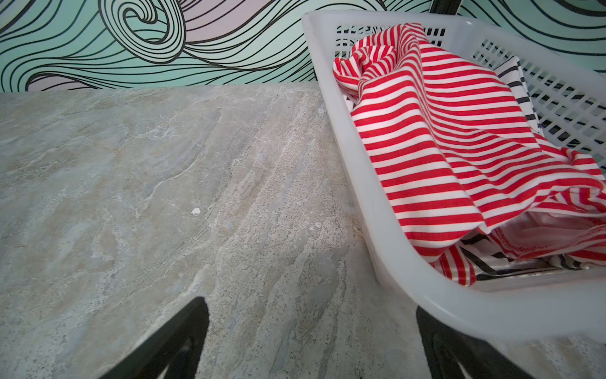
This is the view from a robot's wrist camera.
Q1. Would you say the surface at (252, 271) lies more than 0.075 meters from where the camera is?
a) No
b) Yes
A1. b) Yes

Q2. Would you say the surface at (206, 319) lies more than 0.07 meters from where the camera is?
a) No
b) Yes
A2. b) Yes

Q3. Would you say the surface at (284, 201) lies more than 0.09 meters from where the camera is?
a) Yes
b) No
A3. a) Yes

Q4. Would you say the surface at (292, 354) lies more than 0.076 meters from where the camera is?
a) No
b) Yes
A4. b) Yes

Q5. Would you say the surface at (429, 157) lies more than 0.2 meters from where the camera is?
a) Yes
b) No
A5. b) No

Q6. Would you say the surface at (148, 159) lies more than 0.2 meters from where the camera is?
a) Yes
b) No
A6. a) Yes

